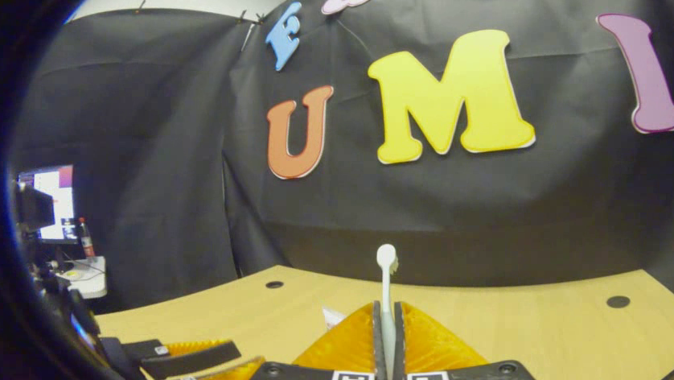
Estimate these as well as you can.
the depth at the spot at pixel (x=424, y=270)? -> About 54.5 cm from the camera.
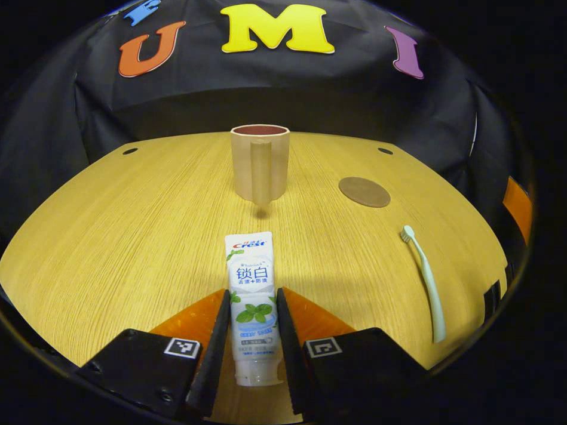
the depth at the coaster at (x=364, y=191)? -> About 27.6 cm from the camera.
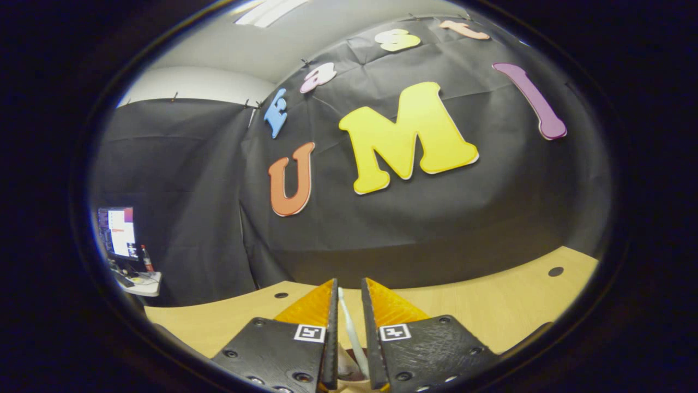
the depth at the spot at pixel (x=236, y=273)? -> About 86.5 cm from the camera.
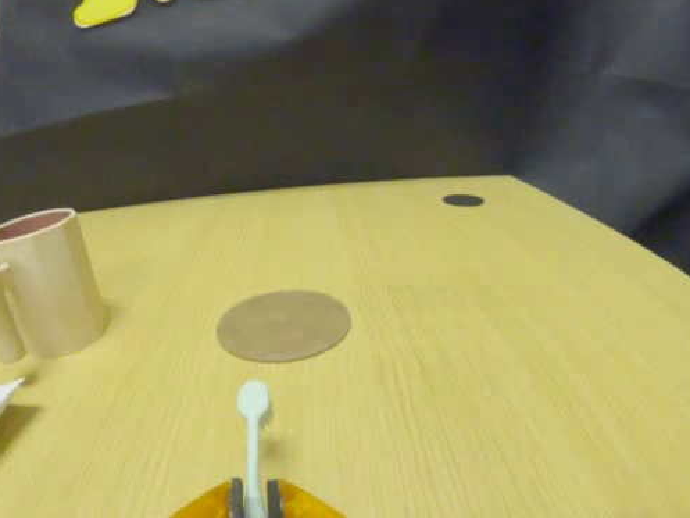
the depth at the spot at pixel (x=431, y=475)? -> About 16.5 cm from the camera.
